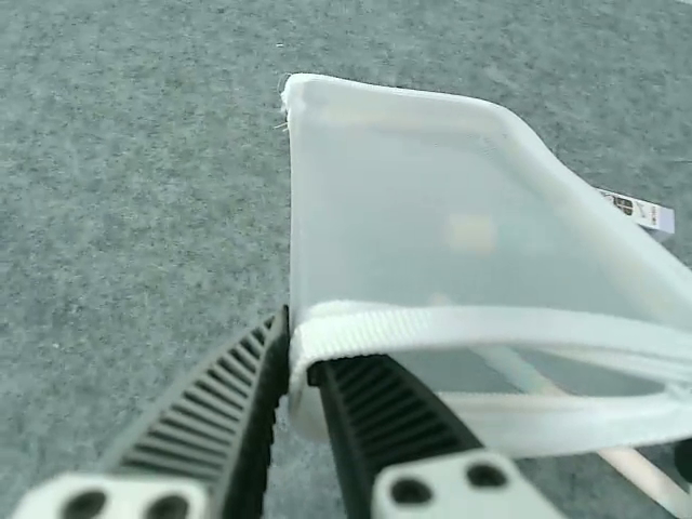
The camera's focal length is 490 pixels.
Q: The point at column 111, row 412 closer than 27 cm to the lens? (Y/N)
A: Y
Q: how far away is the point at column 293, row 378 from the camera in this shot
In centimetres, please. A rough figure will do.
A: It's roughly 12 cm from the lens.
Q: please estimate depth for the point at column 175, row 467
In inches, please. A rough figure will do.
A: The camera is 3 in from the point at column 175, row 467.
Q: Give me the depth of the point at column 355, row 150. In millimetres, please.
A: 244 mm.
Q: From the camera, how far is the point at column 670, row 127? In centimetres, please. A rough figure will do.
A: Close to 28 cm.
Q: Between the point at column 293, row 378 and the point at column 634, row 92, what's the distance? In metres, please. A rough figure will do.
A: The distance is about 0.29 m.
